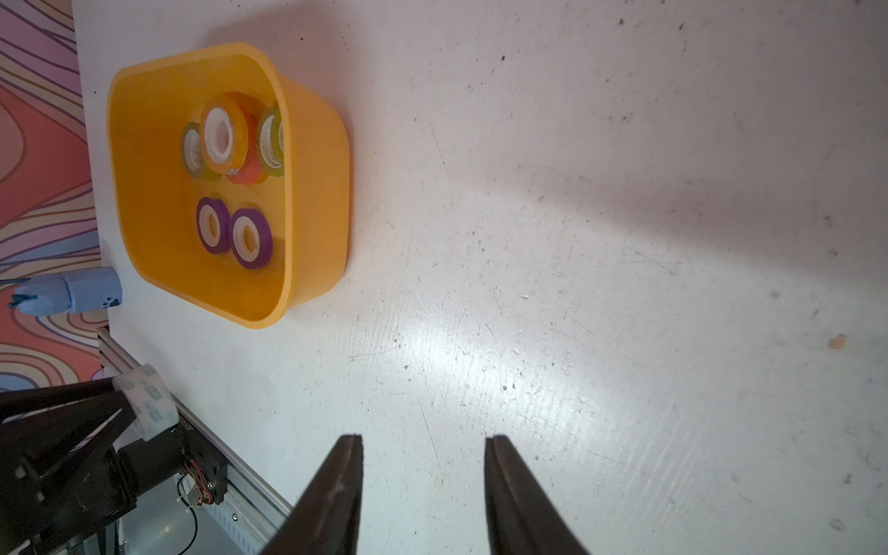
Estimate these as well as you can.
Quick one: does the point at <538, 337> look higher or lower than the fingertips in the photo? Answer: higher
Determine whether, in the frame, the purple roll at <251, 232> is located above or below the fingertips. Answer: above
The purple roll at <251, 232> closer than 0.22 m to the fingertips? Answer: no
